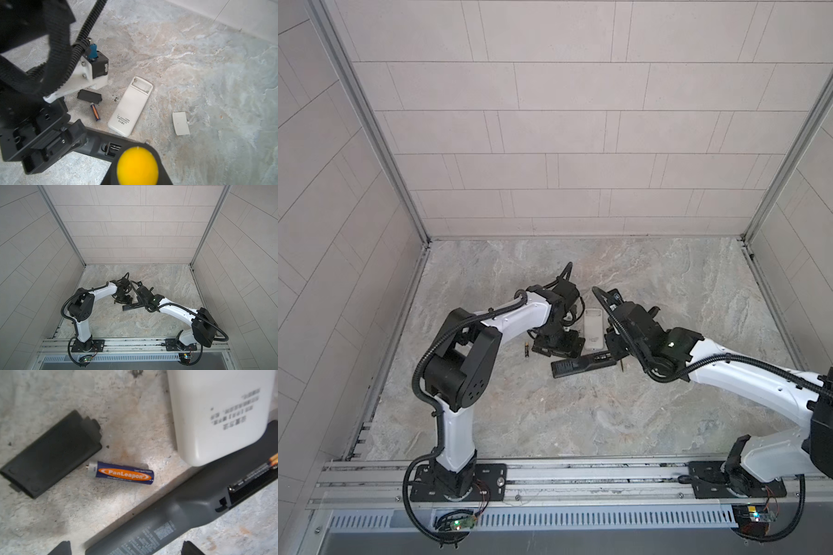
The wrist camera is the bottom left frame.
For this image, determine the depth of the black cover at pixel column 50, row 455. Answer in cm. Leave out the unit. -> 7.6
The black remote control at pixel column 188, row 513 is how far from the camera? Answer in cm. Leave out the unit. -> 10.4
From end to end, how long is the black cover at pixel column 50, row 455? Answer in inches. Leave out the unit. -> 2.3
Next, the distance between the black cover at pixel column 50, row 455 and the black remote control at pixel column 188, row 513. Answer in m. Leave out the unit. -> 0.101
